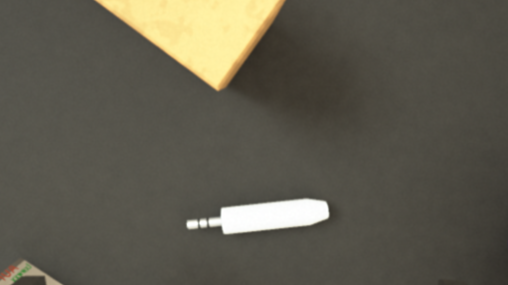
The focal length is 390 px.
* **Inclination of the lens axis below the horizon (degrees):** 81 deg
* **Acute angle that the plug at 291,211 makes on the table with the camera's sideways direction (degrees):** 6 deg
